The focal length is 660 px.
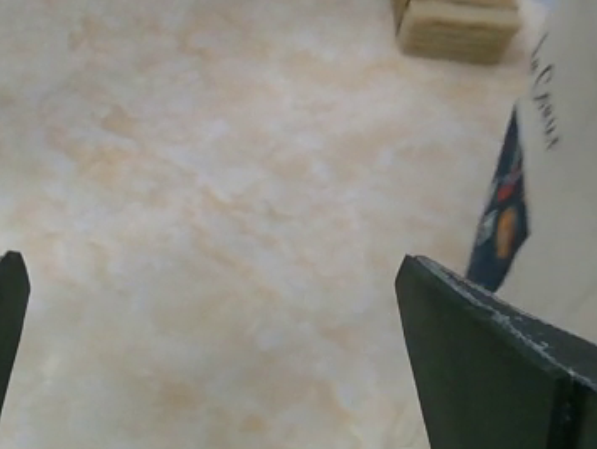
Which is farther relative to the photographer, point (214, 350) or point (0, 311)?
point (214, 350)

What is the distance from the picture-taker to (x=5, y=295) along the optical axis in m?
0.130

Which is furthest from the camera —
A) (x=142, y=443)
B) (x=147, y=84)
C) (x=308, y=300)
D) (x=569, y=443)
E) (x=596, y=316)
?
(x=147, y=84)

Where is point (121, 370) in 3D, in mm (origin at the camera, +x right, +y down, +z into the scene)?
(-106, 88, 392)

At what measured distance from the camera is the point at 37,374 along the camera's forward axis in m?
0.382

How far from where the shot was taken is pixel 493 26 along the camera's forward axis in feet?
1.917

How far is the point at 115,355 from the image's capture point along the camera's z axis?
39.7cm

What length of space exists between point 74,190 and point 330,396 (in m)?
0.229

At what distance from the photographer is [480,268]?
1.215 feet

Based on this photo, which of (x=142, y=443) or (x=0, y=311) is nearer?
(x=0, y=311)

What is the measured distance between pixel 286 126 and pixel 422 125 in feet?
0.382

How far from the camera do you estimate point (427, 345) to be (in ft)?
0.444

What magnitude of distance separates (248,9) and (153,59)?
0.391 ft

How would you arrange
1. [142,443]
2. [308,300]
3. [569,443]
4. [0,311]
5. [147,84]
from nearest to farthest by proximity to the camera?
[569,443], [0,311], [142,443], [308,300], [147,84]

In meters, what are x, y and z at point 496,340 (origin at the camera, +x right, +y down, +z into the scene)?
(0.029, 0.017, 0.103)

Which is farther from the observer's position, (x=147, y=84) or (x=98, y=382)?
(x=147, y=84)

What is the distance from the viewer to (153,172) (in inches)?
19.17

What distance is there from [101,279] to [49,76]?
0.209m

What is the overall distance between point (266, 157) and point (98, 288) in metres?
0.168

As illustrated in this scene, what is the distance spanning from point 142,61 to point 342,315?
0.938ft

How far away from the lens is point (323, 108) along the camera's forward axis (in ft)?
1.826

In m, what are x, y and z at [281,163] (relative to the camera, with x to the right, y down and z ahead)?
(-0.014, -0.047, 0.512)

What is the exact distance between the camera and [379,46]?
0.619 m
